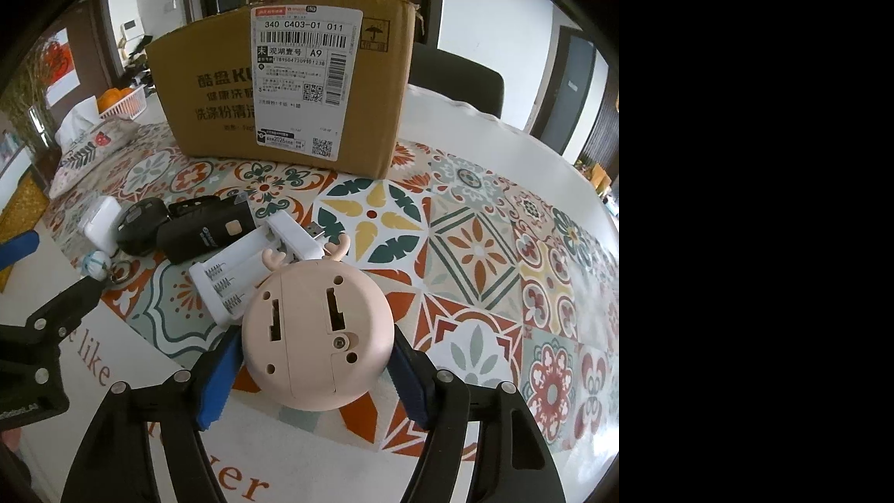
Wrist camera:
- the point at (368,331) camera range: 3.6 inches
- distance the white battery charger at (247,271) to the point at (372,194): 4.6 inches
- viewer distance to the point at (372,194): 7.4 inches
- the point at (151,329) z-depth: 5.2 inches
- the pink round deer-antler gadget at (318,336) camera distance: 3.7 inches
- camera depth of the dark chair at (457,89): 17.0 inches
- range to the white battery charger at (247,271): 5.7 inches
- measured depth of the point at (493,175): 8.4 inches
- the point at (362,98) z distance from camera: 5.1 inches
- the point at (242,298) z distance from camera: 5.2 inches
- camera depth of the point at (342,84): 4.9 inches
